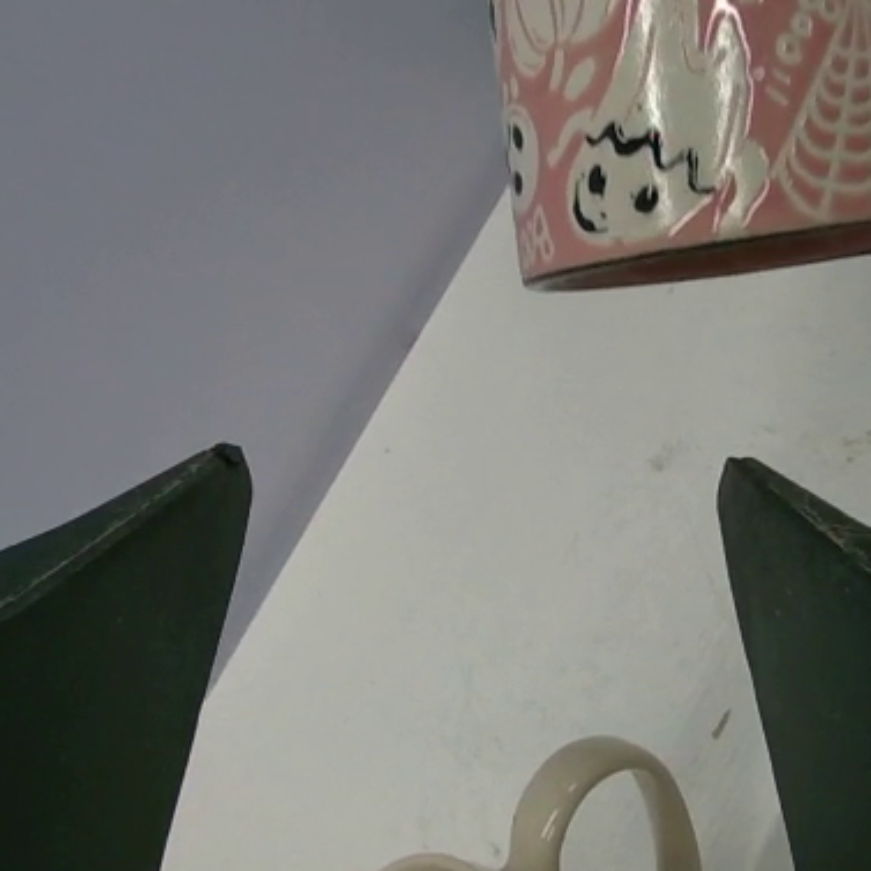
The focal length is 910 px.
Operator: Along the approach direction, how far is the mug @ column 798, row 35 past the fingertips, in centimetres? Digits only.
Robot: 1.5
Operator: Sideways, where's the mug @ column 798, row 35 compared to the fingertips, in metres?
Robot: right: 0.038
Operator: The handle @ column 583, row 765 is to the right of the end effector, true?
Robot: Yes
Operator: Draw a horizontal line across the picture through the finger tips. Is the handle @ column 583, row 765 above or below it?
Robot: Below
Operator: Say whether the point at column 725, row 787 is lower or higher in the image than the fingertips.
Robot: Lower
